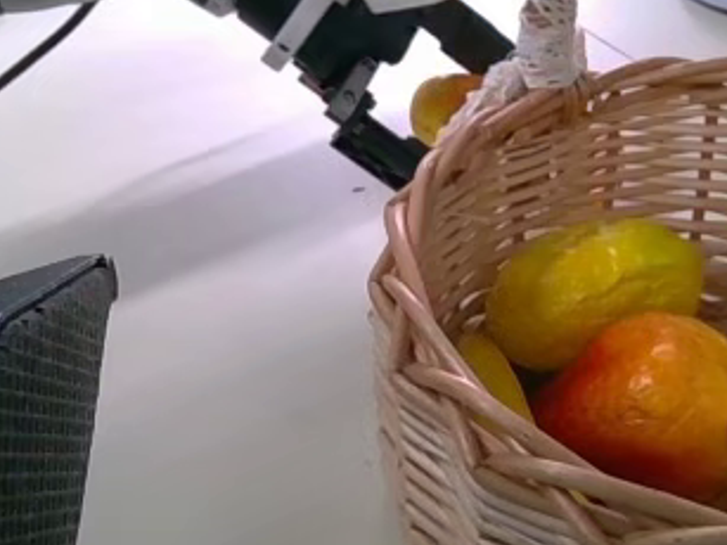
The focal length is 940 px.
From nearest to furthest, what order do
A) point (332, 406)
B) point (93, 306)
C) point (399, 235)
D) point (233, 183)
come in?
point (93, 306)
point (399, 235)
point (332, 406)
point (233, 183)

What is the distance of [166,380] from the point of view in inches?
13.57

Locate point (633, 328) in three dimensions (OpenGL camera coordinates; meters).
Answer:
(0.080, -0.016, -0.279)

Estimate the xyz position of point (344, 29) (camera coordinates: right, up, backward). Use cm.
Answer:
(-0.7, 9.3, -35.5)

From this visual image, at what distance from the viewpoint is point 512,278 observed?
306 mm

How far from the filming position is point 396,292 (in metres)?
0.224

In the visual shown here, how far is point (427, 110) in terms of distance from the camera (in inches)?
16.00

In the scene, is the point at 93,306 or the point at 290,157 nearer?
the point at 93,306

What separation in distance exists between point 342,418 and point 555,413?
8.1cm

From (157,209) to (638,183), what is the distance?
0.747 feet

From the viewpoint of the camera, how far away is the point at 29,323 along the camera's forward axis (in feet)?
0.253

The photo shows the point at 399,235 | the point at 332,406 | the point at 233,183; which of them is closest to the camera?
the point at 399,235

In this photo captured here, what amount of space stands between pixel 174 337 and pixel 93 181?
0.479 ft

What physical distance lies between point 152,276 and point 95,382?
0.305 m

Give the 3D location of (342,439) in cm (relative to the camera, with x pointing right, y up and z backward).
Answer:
(-0.7, -5.6, -31.9)

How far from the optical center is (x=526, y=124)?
294 millimetres

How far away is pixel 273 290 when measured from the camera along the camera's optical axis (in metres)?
0.381

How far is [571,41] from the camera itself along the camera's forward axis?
28.5 cm

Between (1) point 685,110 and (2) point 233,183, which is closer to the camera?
(1) point 685,110

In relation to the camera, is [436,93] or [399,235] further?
[436,93]

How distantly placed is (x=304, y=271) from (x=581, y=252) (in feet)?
0.421

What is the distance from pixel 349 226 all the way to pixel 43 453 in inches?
13.30

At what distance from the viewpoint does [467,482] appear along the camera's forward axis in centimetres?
19.8
